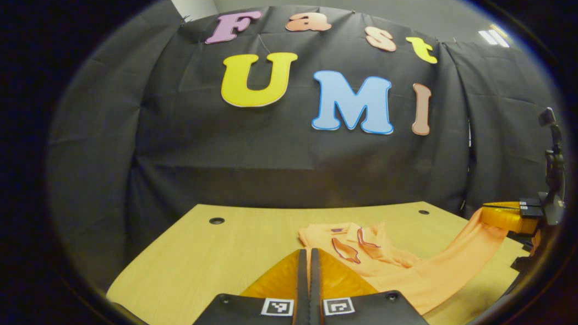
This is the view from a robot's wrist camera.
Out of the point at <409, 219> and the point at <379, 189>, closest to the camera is the point at <409, 219>.
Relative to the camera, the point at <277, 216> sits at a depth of 658 millimeters.
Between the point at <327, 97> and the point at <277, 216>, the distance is 618 millimeters.
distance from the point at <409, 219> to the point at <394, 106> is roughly 595 millimeters
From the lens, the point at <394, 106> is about 701 millimeters away.
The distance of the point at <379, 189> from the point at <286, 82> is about 724 millimeters.
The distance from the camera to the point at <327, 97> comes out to 723 millimeters.
